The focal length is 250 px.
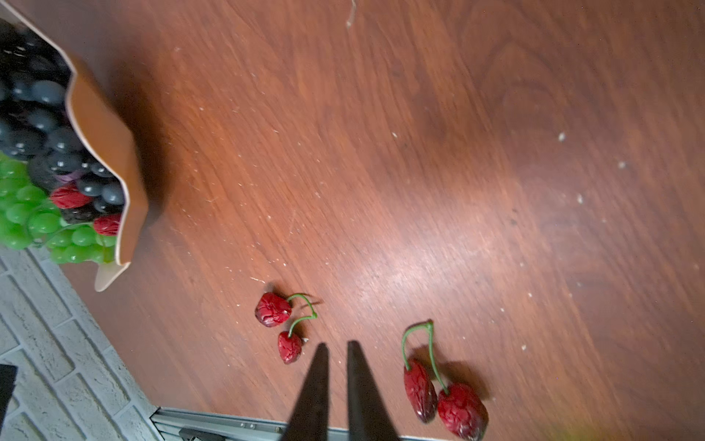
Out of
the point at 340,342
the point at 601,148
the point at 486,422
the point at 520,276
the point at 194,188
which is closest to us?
the point at 601,148

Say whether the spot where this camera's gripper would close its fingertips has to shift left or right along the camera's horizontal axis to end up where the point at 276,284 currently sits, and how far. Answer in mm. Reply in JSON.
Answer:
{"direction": "left", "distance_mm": 57}

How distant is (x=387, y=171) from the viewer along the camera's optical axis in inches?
5.82

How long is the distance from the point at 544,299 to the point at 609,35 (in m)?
0.112

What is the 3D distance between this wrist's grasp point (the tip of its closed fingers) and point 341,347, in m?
0.139

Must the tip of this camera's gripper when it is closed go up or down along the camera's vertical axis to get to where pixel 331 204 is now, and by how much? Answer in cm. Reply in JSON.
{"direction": "up", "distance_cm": 5.7}

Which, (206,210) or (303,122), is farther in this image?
(206,210)

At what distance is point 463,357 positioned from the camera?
0.545 feet

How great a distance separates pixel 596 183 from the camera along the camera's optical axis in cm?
10.7

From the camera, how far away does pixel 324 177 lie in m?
0.170

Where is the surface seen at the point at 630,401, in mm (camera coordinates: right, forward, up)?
(153, 129, -91)

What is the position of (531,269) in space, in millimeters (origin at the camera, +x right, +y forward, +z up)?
(102, 130, -27)

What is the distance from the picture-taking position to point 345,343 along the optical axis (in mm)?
215

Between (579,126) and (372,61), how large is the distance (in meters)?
0.098

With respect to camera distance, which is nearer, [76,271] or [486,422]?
[486,422]

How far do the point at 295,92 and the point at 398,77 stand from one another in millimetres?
66

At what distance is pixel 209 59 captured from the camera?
18.2 cm

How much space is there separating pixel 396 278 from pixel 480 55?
0.411 feet

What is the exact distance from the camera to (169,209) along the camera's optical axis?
27.7 centimetres

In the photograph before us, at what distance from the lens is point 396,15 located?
0.120 metres

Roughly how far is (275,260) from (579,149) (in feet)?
0.683

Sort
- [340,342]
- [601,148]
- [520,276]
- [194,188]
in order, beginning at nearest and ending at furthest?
[601,148]
[520,276]
[340,342]
[194,188]

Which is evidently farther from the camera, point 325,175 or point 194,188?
point 194,188

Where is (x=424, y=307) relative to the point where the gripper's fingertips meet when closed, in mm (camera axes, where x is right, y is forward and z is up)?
(60, 73, -8)

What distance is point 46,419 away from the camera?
565mm

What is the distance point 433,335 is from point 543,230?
3.69 inches

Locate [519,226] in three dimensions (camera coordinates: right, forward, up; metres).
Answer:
(0.092, 0.126, -0.005)
